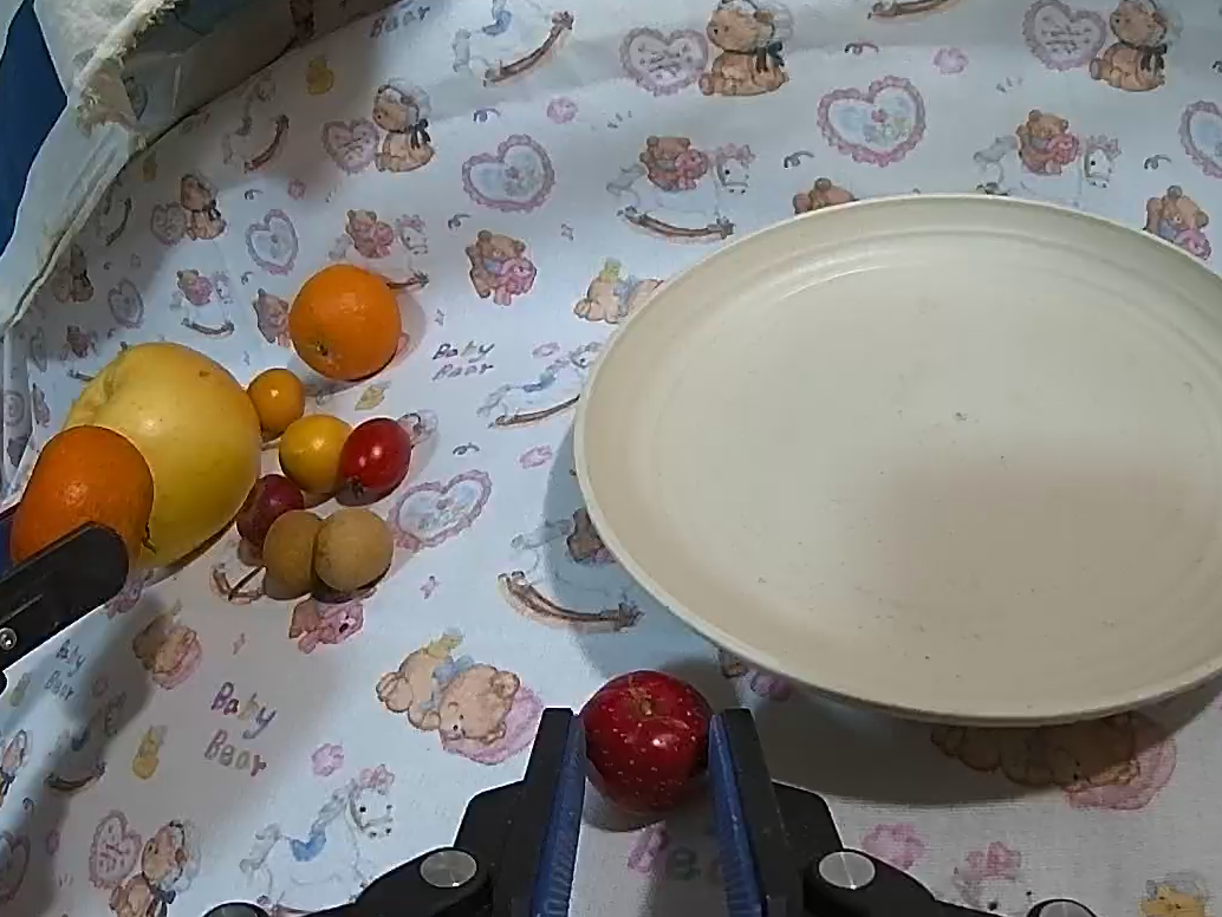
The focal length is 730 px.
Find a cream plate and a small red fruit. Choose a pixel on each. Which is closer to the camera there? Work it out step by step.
Cream plate: at (951, 457), depth ≈ 16.7 cm
Small red fruit: at (643, 724), depth ≈ 12.6 cm
Comparison: 12.6 < 16.7
Closer: small red fruit
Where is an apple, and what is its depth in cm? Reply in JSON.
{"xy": [183, 409], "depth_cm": 21.3}
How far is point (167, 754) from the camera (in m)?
0.18
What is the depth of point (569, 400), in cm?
23.9
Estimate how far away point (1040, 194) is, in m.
0.21
